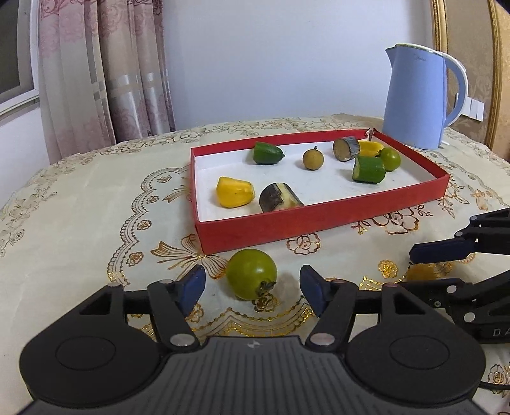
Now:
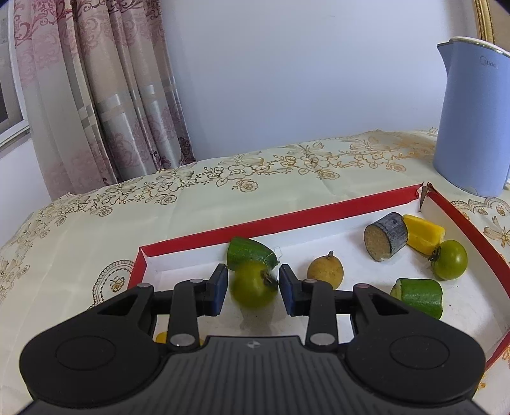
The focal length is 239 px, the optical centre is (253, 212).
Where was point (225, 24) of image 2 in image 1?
[219, 26]
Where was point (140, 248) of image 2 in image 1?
[191, 149]
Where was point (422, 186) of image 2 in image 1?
[369, 130]
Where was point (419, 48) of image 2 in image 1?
[382, 55]
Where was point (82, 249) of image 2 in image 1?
[119, 170]
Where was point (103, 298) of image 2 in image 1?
[153, 187]
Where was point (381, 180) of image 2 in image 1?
hidden
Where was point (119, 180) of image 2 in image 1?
hidden
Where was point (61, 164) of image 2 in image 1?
[71, 130]
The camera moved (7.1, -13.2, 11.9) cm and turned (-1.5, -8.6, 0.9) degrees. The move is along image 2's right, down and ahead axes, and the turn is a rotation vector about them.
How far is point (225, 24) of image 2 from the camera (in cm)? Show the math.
Same point in image 1: (219, 26)
Lens distortion: too large to triangulate
Depth by eye ≈ 76.3 cm
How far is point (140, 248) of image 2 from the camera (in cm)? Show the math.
Same point in image 1: (191, 149)
Lens distortion: too large to triangulate
Depth by eye ≈ 21.3 cm
